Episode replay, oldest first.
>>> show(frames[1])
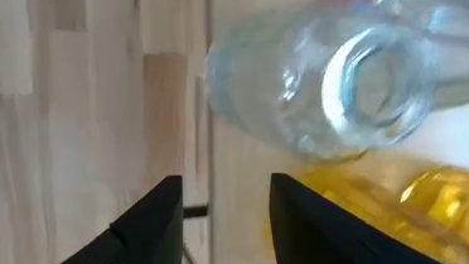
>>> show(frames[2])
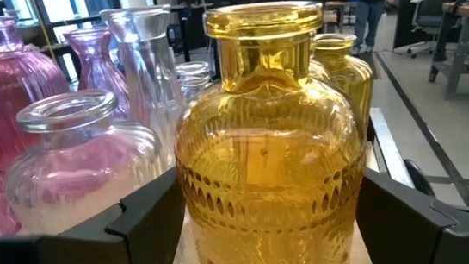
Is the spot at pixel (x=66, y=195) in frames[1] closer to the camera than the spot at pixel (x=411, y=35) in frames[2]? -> yep
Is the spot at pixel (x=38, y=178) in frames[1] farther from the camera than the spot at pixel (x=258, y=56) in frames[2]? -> yep
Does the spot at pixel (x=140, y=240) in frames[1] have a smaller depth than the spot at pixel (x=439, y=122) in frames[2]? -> yep
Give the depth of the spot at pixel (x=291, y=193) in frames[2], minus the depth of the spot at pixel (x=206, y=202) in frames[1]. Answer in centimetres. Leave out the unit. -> -30.7
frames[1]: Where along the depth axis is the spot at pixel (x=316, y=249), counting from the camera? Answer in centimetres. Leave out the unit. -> 7.8
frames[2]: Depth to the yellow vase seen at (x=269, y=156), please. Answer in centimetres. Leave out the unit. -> 6.8
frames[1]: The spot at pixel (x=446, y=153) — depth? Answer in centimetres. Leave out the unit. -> 26.5
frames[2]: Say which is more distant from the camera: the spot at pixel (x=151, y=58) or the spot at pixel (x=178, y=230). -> spot at pixel (x=151, y=58)
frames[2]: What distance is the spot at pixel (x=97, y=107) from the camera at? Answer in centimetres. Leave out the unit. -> 10.6
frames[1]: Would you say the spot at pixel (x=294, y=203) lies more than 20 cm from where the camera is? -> nope
